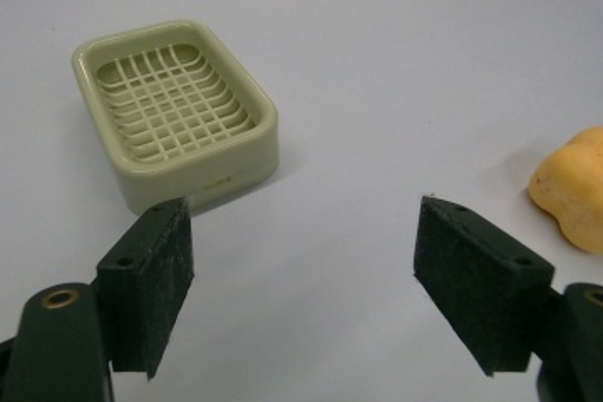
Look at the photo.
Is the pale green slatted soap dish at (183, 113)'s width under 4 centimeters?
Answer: No
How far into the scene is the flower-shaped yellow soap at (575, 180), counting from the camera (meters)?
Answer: About 0.167 meters.
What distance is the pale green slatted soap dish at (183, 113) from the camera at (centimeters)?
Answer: 20.8 centimeters, roughly.
